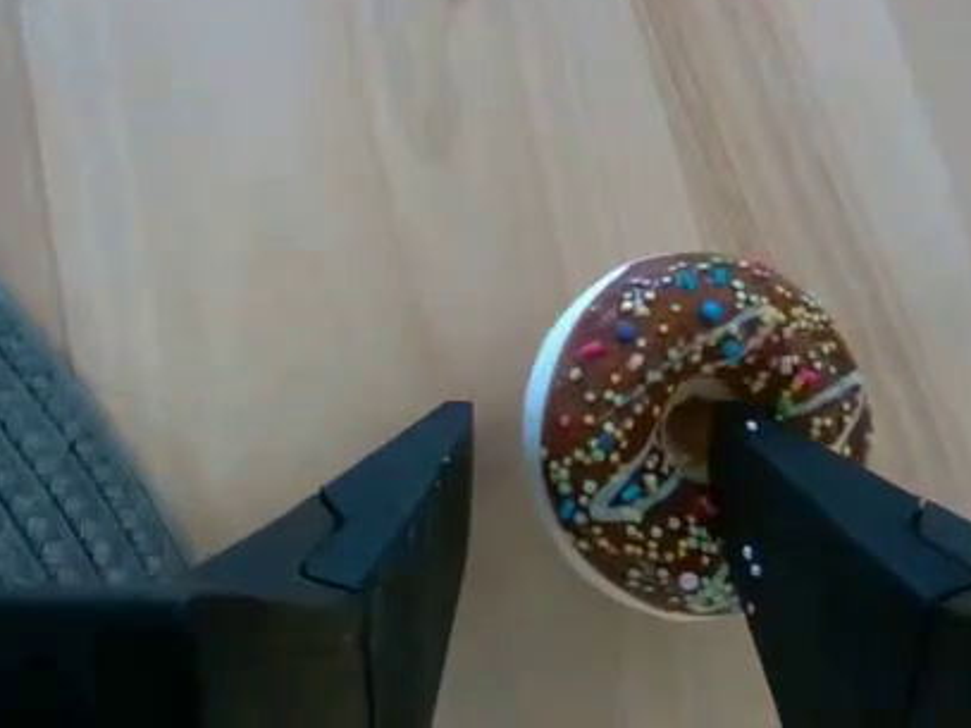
Tell me whether the chocolate donut at 693,330 is left or right of the end effector. Right
Vertically, in the gripper's view, how far is the chocolate donut at 693,330 from the jaws' center line? 0.018m up
Checking: how far is the chocolate donut at 693,330 from my camera right now? 0.099m
